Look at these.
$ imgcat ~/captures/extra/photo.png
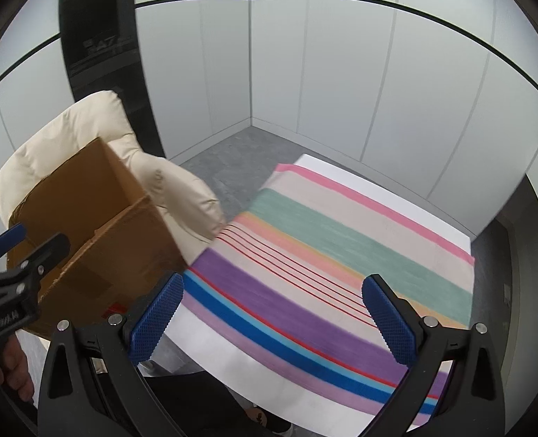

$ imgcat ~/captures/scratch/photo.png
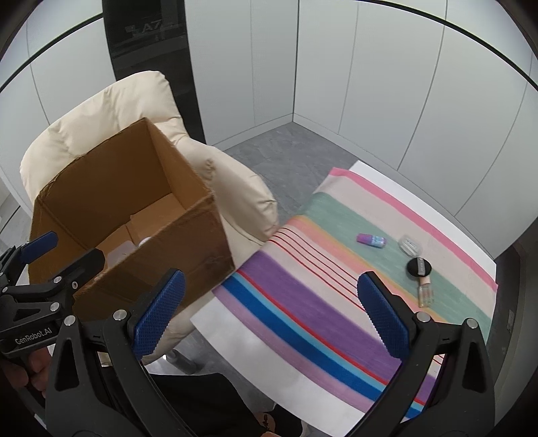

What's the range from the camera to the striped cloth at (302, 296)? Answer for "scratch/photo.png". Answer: 0.302 meters
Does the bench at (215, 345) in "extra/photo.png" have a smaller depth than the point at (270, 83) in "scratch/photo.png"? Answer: Yes
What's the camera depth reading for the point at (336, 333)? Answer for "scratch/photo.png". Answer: 0.263 meters
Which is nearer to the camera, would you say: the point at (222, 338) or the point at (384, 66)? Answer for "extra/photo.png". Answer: The point at (222, 338)
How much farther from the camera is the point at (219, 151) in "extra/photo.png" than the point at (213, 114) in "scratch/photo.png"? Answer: 0.286 meters
